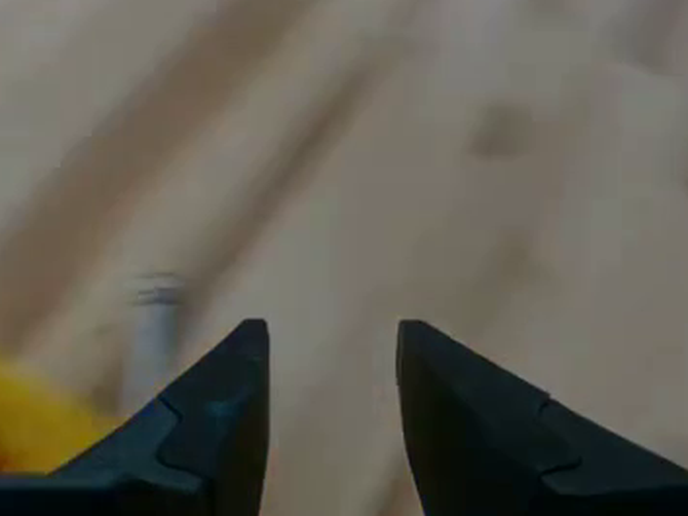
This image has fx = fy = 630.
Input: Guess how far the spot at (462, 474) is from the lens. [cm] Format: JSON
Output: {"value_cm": 8.0}
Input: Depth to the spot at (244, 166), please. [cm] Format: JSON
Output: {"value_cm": 27.1}
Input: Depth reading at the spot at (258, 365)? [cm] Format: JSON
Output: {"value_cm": 8.6}
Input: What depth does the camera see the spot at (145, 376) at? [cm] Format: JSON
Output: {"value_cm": 22.4}
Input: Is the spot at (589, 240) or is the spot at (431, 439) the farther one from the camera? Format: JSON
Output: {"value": "spot at (589, 240)"}
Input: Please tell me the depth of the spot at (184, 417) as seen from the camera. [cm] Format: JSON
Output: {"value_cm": 6.8}
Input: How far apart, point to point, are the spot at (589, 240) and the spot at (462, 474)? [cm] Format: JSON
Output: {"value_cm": 24.7}
